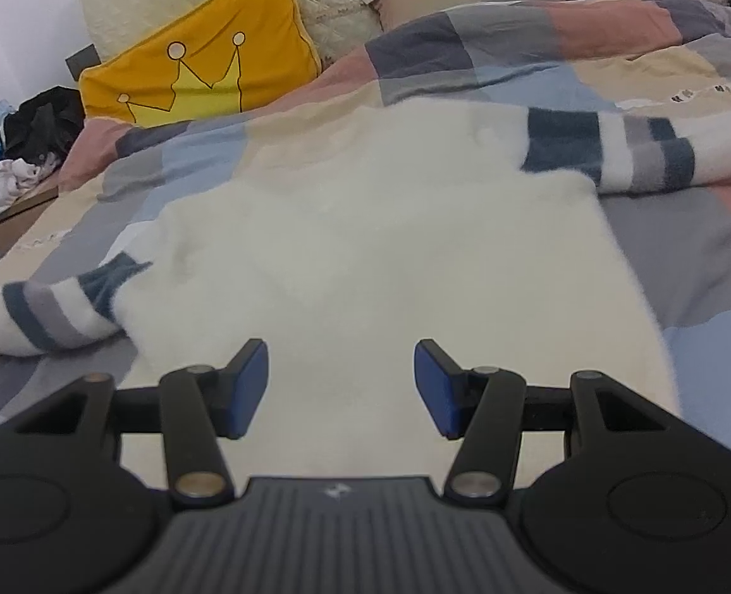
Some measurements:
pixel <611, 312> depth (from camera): 26.7 centimeters
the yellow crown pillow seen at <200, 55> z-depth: 94.7 centimeters
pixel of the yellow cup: not in frame
